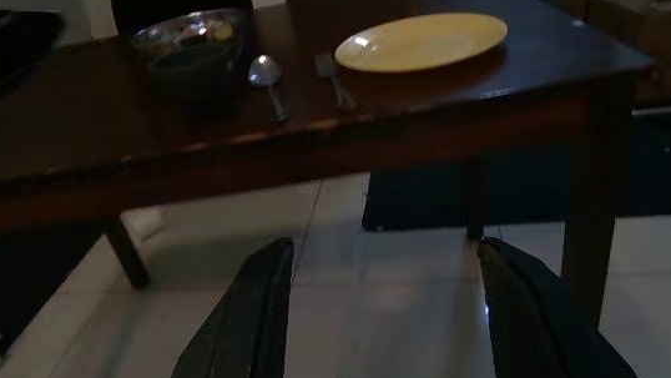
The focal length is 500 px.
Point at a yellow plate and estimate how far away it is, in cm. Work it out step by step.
Location: (414, 44)
Opposite edges: (334, 57), (507, 28)
Apparent size = sqrt((507 - 334)**2 + (57 - 28)**2) = 175 px
Real size ~ 20.2 cm
Depth = focal length * real size / apparent size = 500 * 20.2 / 175 = 57.7 cm
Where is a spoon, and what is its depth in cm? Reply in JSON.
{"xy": [265, 70], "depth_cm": 59.8}
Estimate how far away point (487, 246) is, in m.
0.13
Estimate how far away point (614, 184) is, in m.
0.52
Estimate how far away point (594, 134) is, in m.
0.49
